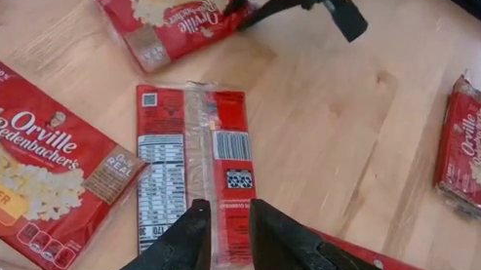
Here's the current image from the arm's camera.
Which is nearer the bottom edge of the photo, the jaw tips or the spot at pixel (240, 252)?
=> the spot at pixel (240, 252)
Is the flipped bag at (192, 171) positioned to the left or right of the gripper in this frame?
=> left
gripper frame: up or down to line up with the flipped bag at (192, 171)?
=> down
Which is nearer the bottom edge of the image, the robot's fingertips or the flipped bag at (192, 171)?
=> the robot's fingertips
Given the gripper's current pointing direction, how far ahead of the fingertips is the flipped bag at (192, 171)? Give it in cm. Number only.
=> 14.5
